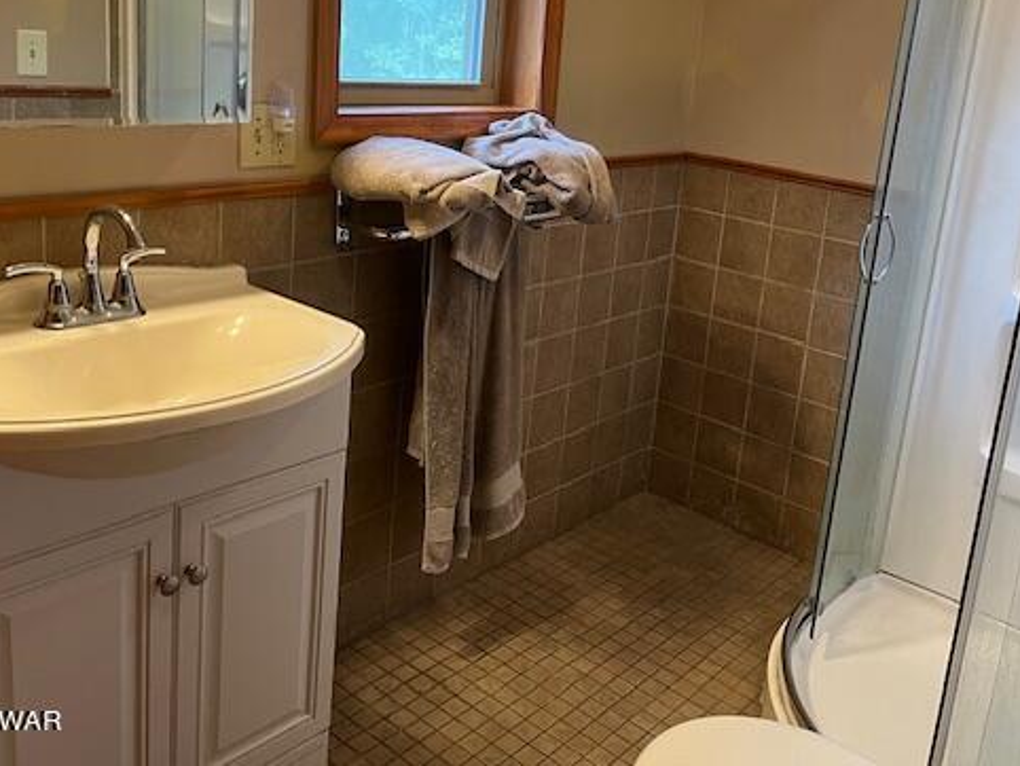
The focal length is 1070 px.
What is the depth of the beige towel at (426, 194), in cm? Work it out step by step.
Endpoints: (330, 168), (523, 210)
Physical size ≈ 35.1 cm
Size in pixels = √((523 - 330)² + (210 - 168)²) = 198 px
Distance from the camera = focal length × physical size / size in pixels = 1070 × 35.1 / 198 = 189.7 cm
